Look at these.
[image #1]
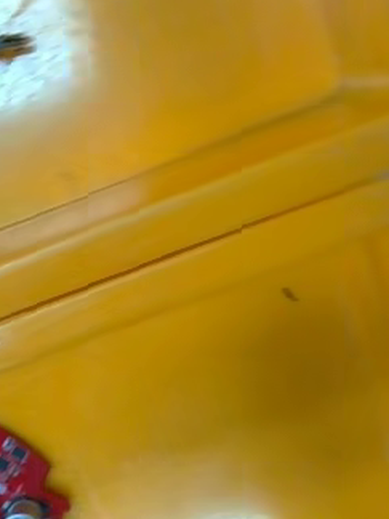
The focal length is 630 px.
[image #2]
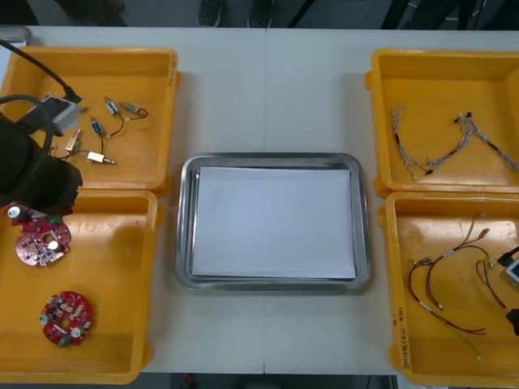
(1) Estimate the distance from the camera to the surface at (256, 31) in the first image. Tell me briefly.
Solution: Somewhere near 0.234 m.
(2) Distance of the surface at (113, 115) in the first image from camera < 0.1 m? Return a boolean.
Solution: false
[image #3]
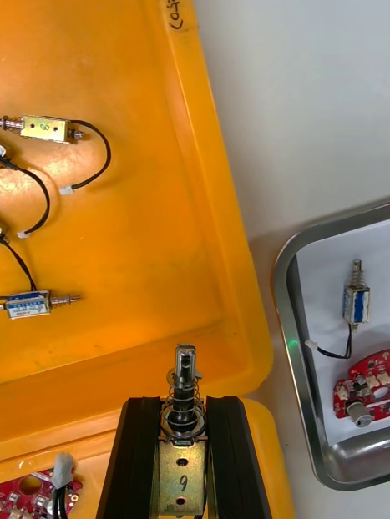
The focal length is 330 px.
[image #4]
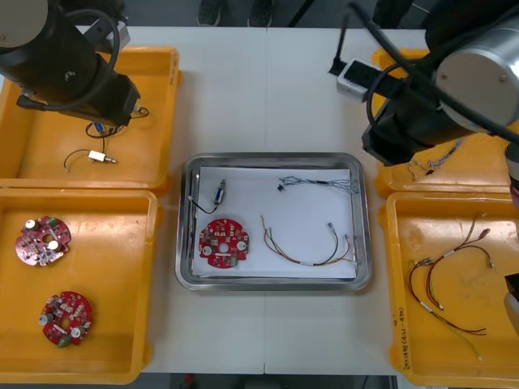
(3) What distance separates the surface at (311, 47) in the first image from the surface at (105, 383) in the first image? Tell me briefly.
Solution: 0.152 m
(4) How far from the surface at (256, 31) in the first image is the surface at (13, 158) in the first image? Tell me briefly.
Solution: 0.100 m or so.
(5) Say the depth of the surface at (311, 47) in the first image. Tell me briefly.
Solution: 0.236 m, roughly.
